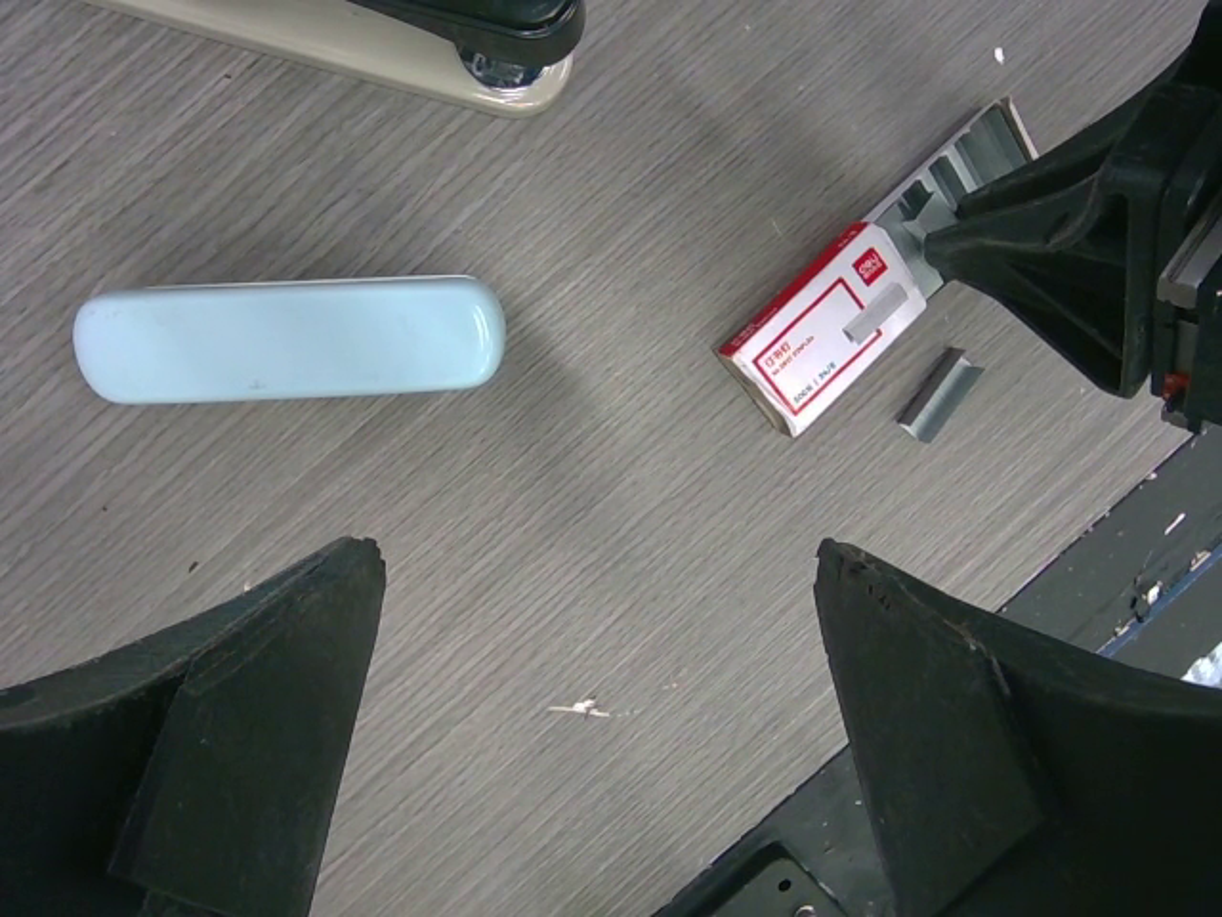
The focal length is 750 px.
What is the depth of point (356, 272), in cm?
22.6
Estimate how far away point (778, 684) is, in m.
0.303
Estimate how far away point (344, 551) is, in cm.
13.4
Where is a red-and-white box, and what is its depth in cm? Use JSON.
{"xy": [850, 304], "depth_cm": 25.7}
